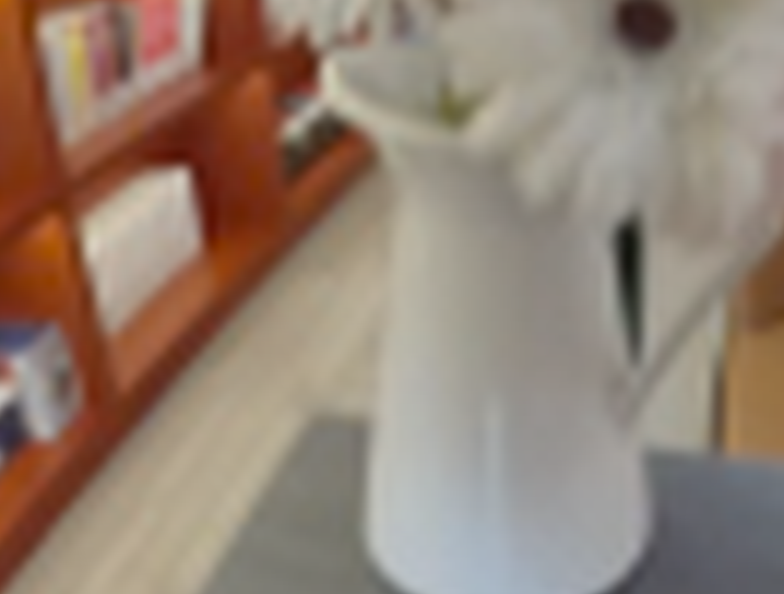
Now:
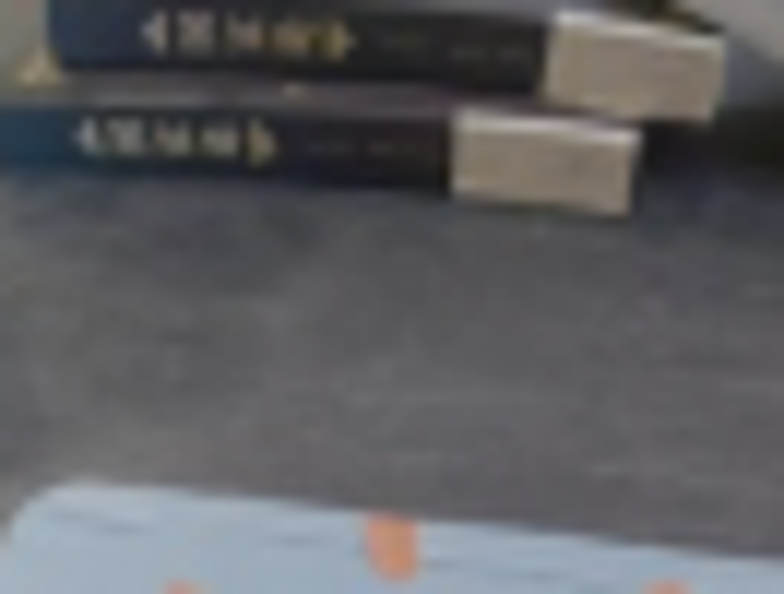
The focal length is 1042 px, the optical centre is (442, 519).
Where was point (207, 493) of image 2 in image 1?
out of view
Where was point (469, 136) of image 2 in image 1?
out of view
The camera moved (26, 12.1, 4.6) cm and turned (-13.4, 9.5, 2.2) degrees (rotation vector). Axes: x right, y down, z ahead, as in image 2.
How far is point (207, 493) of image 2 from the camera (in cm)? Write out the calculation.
Same point in image 1: out of view, so can't triangulate
Estimated depth: about 26.7 cm
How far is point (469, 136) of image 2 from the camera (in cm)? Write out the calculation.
Same point in image 1: out of view, so can't triangulate
Estimated depth: about 32.9 cm
